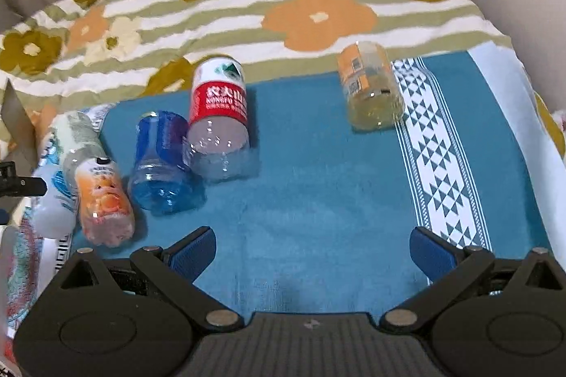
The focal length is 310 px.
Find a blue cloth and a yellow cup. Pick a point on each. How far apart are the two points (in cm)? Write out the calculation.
Blue cloth: pixel (306, 172), depth ≈ 30.1 cm
Yellow cup: pixel (369, 86), depth ≈ 27.8 cm
Difference in the image plane ≈ 10.1 cm
Depth difference = 30.1 - 27.8 = 2.3 cm
Distance = sqrt(difference in the image plane^2 + depth difference^2) = sqrt(10.1^2 + 2.3^2) = 10.4 cm
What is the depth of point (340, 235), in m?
0.266
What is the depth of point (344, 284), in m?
0.242
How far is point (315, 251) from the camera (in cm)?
26.0
